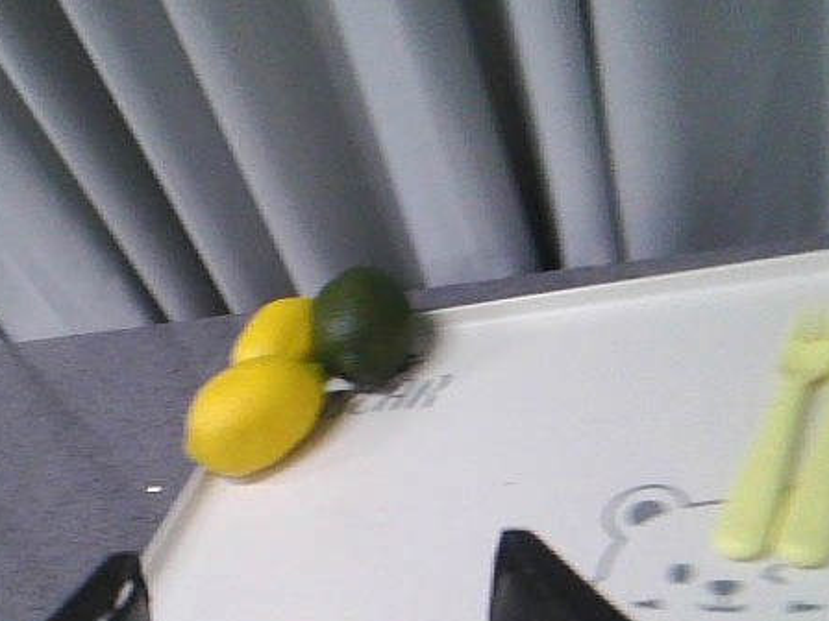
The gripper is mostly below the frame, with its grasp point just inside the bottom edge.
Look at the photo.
the whole lemon at [254, 411] forward separation from the fingertips along the approach axis	38.7 centimeters
gripper approach offset of the white tray at [567, 414]	35.6 centimeters
lateral correction for the white tray at [567, 414]	right
sideways offset of the whole lemon at [254, 411] from fingertips	left 3.8 centimeters
